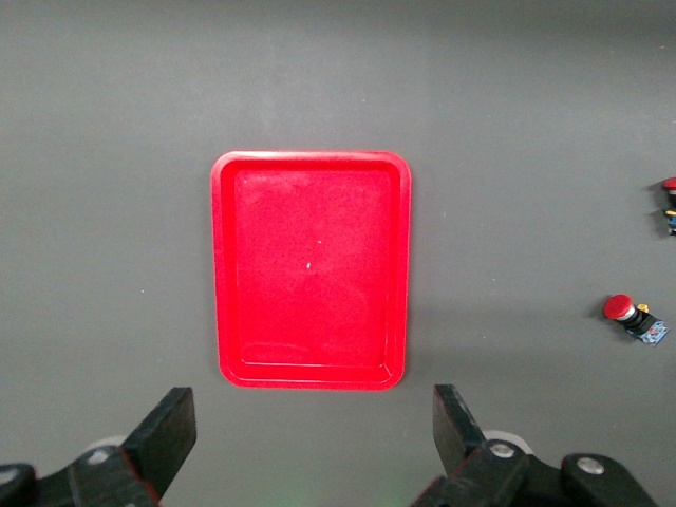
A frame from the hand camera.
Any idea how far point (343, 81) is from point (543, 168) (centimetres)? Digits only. 29.2
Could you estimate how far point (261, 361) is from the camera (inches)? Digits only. 24.0
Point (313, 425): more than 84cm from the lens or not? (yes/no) no
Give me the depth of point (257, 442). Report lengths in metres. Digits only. 0.634
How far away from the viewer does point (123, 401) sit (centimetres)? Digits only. 63.1
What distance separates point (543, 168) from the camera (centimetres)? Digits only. 55.0
